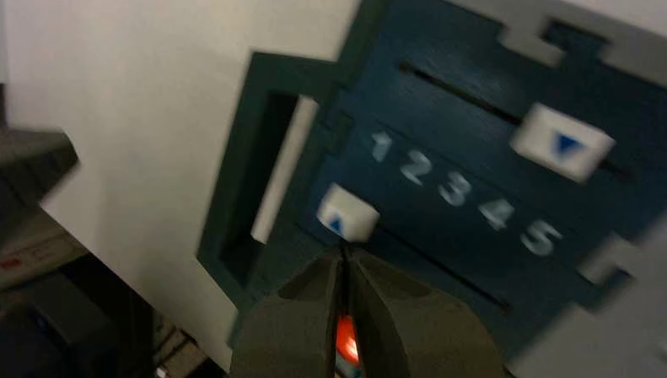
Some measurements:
What distance is the surface at (547, 295) from the camera at in inches? Tell me briefly. -> The depth is 4.7 inches.
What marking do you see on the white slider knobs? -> A blue triangle
how far away is the bottom slider located at (346, 213) from the surface at (29, 51)
Answer in inches. Tell me briefly. -> ~17.3 inches
I'm trying to tell which is farther from the camera, the surface at (653, 168) or the bottom slider located at (346, 213). Tell me briefly. -> The more distant is the bottom slider located at (346, 213).
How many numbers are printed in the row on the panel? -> There are five numbers in the row.
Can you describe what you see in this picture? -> A dark blue panel with two white sliders and a row of printed numbers sits on a pale surface, with dark gripper fingers reaching in from the bottom.
Is distance camera to the surface at (126, 358) smaller than 8 inches? -> no
